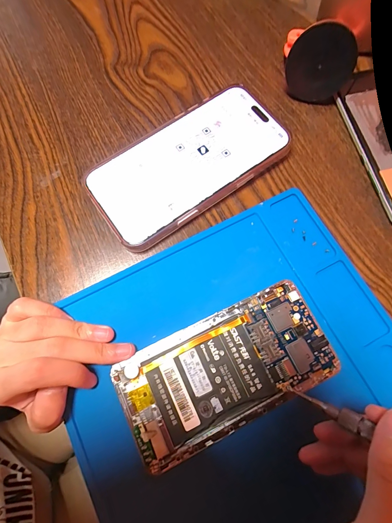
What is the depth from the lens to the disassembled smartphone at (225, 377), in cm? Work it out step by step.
Edges: (129, 425), (315, 319)
True size across the view ≈ 14.2 cm
Size in pixels = √((315 - 129)² + (425 - 319)²) = 214 px
Focal length ≈ 280 px
Distance = focal length · true size / size in pixels = 280 · 14.2 / 214 = 18.6 cm
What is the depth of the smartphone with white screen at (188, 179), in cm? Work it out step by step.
Edges: (105, 219), (268, 112)
True size across the view ≈ 16.1 cm
Size in pixels = √((268 - 105)² + (219 - 112)²) = 195 px
Distance = focal length · true size / size in pixels = 280 · 16.1 / 195 = 23.1 cm
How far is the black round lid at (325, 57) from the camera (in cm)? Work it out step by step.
Edges: (321, 20), (321, 104)
True size across the view ≈ 7.1 cm
Size in pixels = 104 - 20 = 84 px
Distance = focal length · true size / size in pixels = 280 · 7.1 / 84 = 23.7 cm
